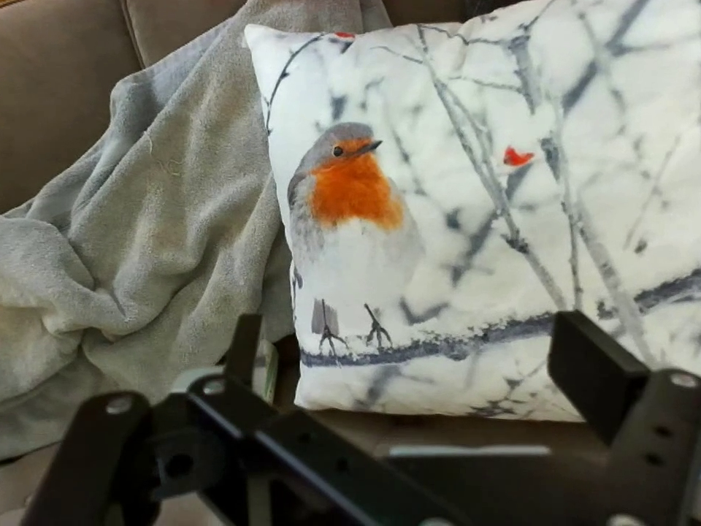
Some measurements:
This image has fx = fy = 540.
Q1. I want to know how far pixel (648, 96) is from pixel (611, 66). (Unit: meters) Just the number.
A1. 0.033

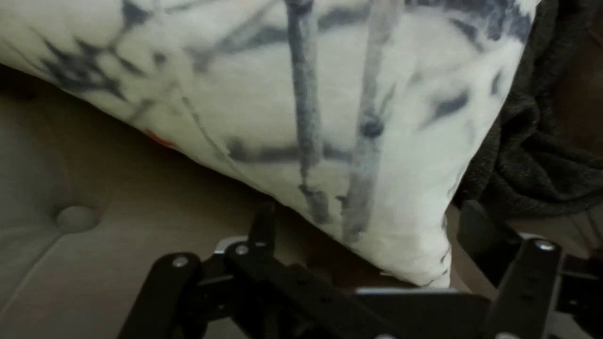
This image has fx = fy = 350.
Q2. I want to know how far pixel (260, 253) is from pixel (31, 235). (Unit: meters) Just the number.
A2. 0.132

